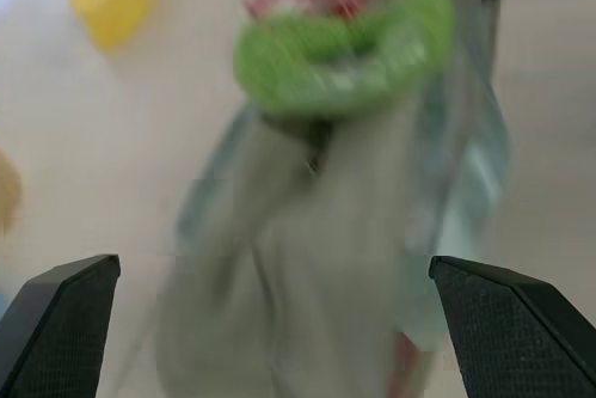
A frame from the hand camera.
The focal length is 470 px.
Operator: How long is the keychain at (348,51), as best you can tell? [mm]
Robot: 71 mm.
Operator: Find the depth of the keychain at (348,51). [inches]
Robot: Its depth is about 6.2 in.
